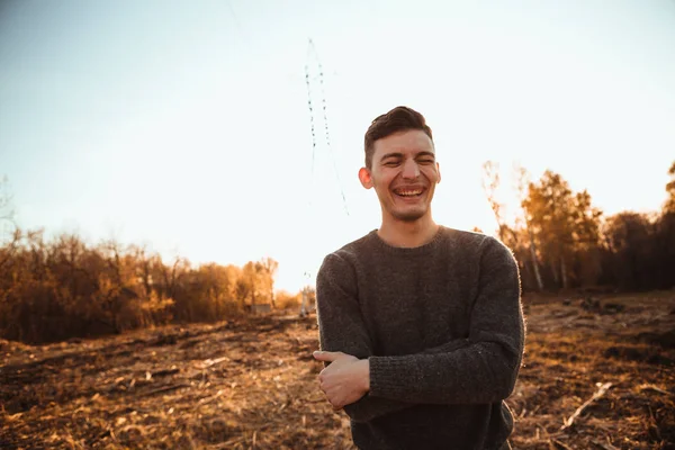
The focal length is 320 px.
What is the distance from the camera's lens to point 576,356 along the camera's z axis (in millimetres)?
8023

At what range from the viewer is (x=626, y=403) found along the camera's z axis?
493 cm

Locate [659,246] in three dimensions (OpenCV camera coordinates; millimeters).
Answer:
(22791, 1551, 22875)

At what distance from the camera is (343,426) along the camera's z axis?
5.39 metres

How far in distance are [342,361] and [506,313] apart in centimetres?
94

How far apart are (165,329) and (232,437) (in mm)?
29879

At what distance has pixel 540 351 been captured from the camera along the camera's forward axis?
8852 millimetres

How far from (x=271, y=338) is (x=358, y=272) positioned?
1584 centimetres

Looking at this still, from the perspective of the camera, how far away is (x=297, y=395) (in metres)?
7.01

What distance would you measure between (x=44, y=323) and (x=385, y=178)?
4416 cm

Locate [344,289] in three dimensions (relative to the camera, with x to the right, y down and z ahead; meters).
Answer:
(0.05, 0.41, 2.03)

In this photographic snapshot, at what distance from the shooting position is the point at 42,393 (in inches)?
336

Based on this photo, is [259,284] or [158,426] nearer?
[158,426]

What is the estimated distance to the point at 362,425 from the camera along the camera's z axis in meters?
1.91

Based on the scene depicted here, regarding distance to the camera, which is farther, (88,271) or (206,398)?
(88,271)

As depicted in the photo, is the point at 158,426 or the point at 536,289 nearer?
the point at 158,426

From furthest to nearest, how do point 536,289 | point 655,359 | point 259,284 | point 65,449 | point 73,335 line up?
point 259,284, point 73,335, point 536,289, point 655,359, point 65,449

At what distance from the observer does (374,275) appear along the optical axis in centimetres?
205

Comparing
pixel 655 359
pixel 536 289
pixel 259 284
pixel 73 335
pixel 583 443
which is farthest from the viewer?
pixel 259 284

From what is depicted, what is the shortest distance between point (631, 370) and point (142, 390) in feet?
37.0

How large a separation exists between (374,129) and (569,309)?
19.9m

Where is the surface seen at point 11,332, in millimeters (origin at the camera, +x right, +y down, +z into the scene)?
(-30848, 10176, 30641)

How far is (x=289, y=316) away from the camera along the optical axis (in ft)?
97.5
